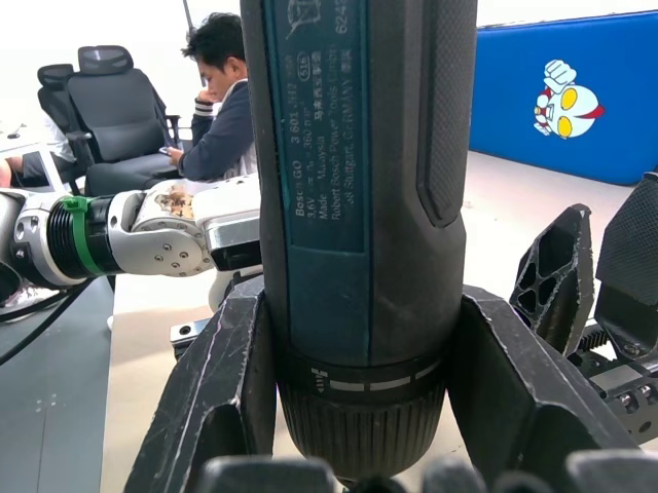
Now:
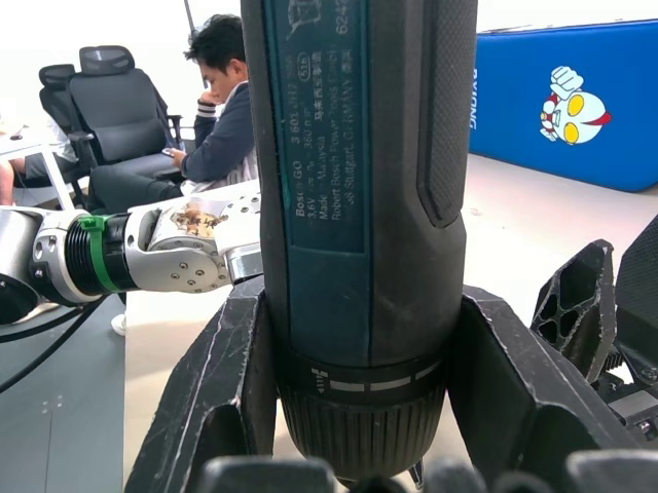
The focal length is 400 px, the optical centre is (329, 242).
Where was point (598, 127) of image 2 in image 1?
[591, 121]
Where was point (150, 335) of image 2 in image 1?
[137, 322]
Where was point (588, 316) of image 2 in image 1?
[566, 282]
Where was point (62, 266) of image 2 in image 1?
[44, 247]
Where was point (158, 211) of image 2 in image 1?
[143, 193]
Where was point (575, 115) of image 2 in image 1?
[568, 109]
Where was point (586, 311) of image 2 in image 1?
[564, 277]
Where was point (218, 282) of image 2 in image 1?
[203, 266]
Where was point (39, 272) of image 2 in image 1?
[20, 253]
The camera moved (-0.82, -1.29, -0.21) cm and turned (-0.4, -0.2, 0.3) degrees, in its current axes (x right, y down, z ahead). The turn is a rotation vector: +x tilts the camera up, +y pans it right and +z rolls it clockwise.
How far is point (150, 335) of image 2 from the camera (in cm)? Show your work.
Match in image 1: (137, 322)
Lens distortion: small
Without the rotation = (137, 322) rotated by (0.4, 0.2, -0.3) degrees = (139, 320)
Disparity in y = 320 - 335 = -15 px
Pixels from centre = 320 - 242 = 78 px
Depth = (focal length * move down - pixels from centre * move ahead) / disparity = (400 * (-1.29) - 78 * (-0.21)) / (-15) = (-516 - (-16.38)) / (-15) = -499.62 / (-15) = 33.3 cm
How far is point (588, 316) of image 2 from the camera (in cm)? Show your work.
Match in image 1: (566, 282)
Lens distortion: small
Without the rotation = (566, 282) rotated by (0.4, 0.2, -0.3) degrees = (568, 278)
Disparity in y = 278 - 316 = -38 px
Pixels from centre = 278 - 242 = 36 px
Depth = (focal length * move down - pixels from centre * move ahead) / disparity = (400 * (-1.29) - 36 * (-0.21)) / (-38) = (-516 - (-7.56)) / (-38) = -508.44 / (-38) = 13.4 cm
